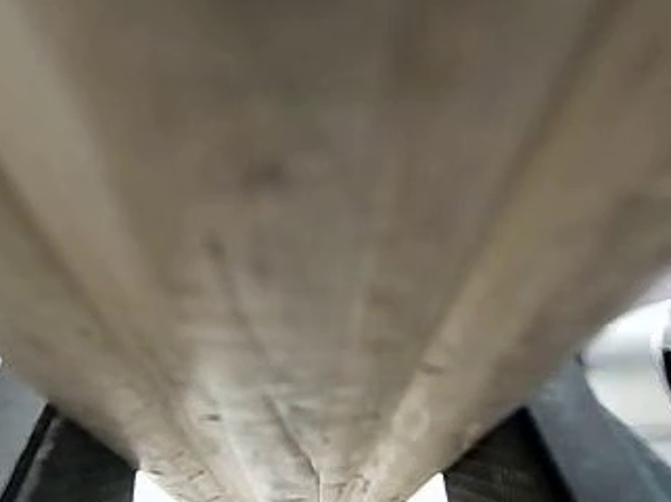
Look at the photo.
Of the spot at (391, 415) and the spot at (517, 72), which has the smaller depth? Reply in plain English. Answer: In this photo, of the spot at (391, 415) and the spot at (517, 72), the one closer to the camera is the spot at (517, 72).
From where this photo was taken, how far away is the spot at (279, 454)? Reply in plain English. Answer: Along the camera's viewing axis, the spot at (279, 454) is 7.1 cm out.
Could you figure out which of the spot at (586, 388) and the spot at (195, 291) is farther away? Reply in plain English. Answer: As for the spot at (586, 388) and the spot at (195, 291), the farther away is the spot at (586, 388).
